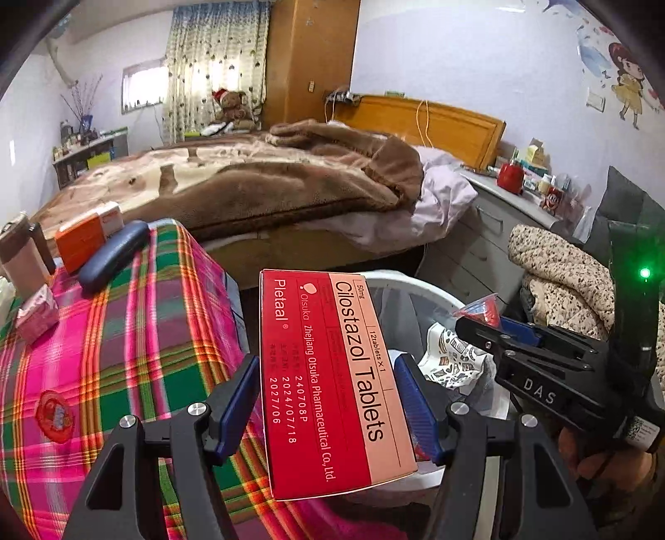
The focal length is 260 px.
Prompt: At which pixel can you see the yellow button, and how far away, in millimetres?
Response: I can't tell, because I don't see any yellow button.

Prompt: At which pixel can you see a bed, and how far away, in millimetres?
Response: (258, 182), 591 mm

